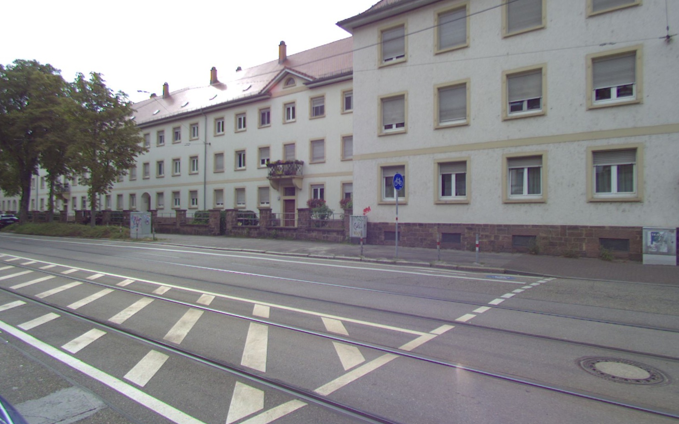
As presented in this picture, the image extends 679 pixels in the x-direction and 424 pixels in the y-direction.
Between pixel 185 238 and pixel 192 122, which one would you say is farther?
pixel 192 122

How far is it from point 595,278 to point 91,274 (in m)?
13.1

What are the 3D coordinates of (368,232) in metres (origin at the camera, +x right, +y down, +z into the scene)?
(1.28, 0.92, 18.78)

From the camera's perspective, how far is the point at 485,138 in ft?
51.9

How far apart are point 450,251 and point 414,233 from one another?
167 cm

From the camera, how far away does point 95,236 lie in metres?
24.9

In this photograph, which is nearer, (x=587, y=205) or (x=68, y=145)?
(x=587, y=205)

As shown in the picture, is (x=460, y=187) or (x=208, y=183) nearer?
(x=460, y=187)

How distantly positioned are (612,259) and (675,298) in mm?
5652

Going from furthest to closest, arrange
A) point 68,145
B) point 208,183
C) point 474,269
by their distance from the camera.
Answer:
point 208,183 → point 68,145 → point 474,269

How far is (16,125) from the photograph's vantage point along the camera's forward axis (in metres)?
29.4

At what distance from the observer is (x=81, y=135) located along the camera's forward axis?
88.5ft

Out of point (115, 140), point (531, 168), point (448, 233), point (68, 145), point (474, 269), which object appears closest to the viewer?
point (474, 269)

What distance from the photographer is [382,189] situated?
18.6 metres

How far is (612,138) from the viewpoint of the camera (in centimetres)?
1347

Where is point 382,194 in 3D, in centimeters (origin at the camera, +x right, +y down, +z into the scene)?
(192, -75, 1861)

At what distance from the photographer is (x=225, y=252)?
1843 centimetres

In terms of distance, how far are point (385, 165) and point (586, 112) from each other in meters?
7.73

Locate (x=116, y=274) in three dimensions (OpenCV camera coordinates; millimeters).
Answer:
(-5613, 1530, 10381)

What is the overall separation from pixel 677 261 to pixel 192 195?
34.1 meters

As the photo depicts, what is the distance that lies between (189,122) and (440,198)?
27940 millimetres

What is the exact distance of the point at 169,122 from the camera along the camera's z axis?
126 ft

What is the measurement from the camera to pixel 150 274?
10497mm
